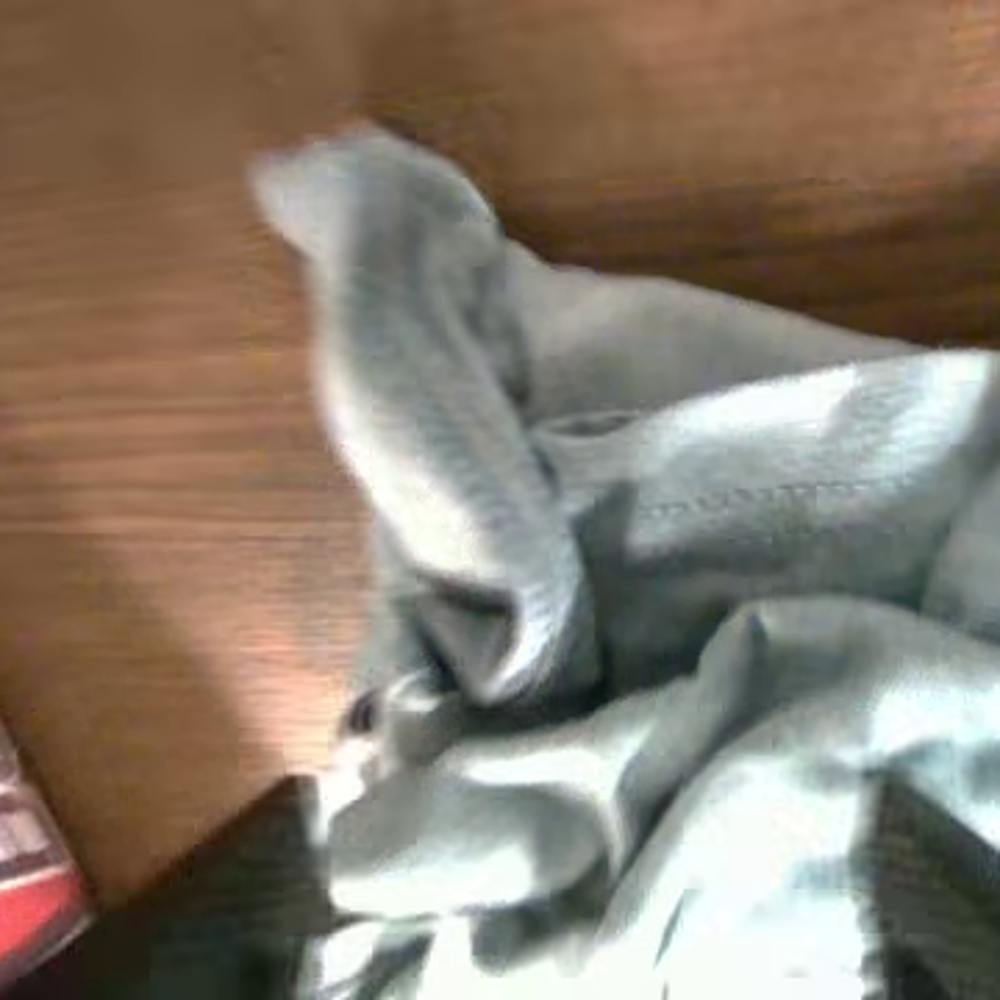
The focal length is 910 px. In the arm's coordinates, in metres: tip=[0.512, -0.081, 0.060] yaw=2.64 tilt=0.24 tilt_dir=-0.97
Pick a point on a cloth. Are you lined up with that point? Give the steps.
Cloth: pixel (801, 565)
Going straight down, the gripper lands at: (617, 735)
Offset right in the picture ≈ 0.021 m
Offset up in the picture ≈ 0.018 m
Picture right, in the arm's axes = (cos(yaw), sin(yaw)) = (cos(2.64), sin(2.64)) = (-0.877, 0.481)
Picture up, in the arm's axes = (-sin(yaw), cos(yaw)) = (-0.481, -0.877)
Move = offset right × picture right + offset up × picture up = 0.021 × (-0.877, 0.481) + 0.018 × (-0.481, -0.877) = (-0.027, -0.006) m
Goal = tip + move = (0.512, -0.081) + (-0.027, -0.006) = (0.485, -0.087) m
Distance to move = √((-0.027)² + (-0.006)²) = 0.028 m
Lined up (within 0.02 m)? 0.028 ≥ 0.02, so no
